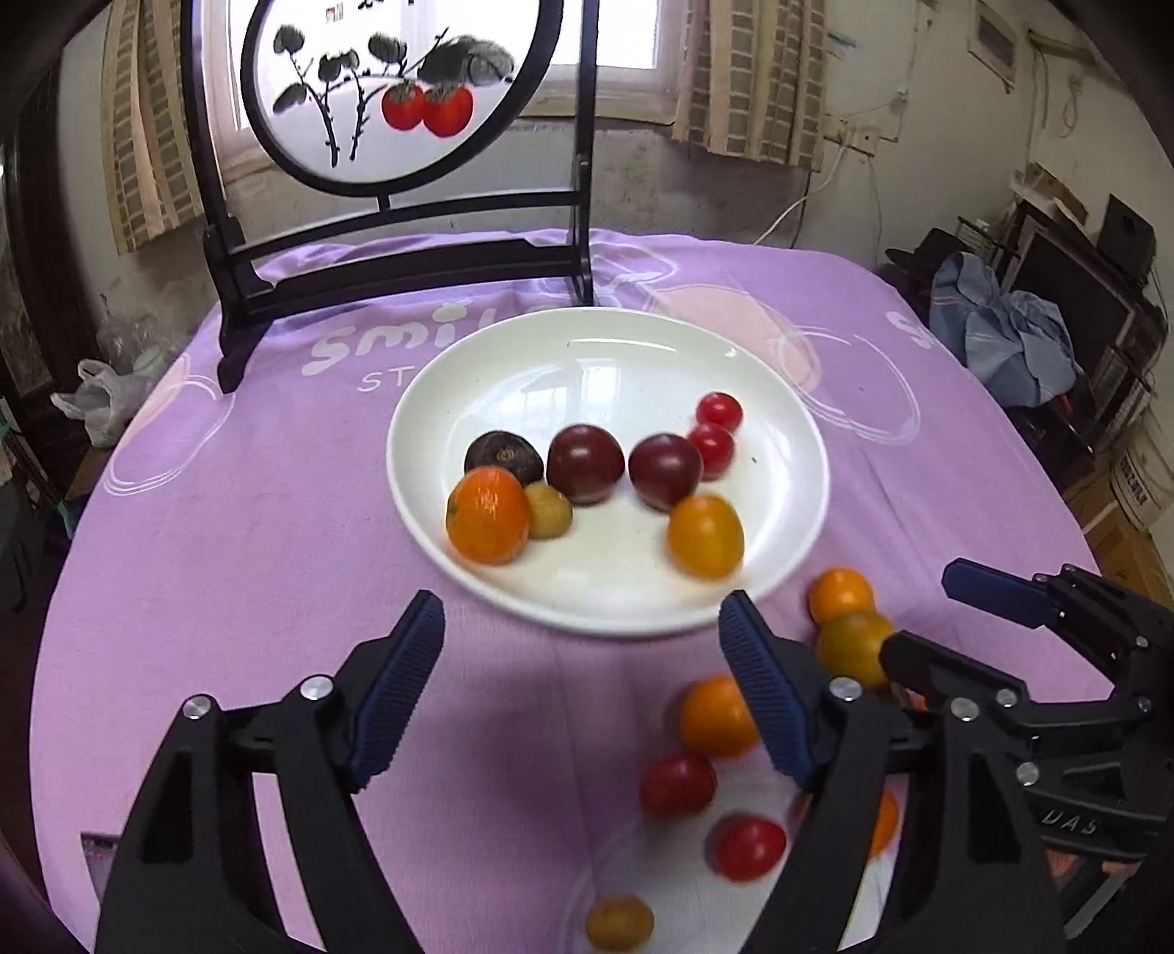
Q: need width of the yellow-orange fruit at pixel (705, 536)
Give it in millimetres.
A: 37 mm
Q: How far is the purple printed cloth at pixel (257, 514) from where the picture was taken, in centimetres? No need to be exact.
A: The camera is 23 cm from the purple printed cloth at pixel (257, 514).
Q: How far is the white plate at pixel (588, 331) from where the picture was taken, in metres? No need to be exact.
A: Looks like 0.33 m.
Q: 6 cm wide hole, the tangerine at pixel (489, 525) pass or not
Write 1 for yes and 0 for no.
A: 1
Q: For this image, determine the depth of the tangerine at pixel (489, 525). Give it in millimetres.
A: That's 191 mm.
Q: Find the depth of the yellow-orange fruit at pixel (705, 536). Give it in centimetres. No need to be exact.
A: I'd estimate 19 cm.
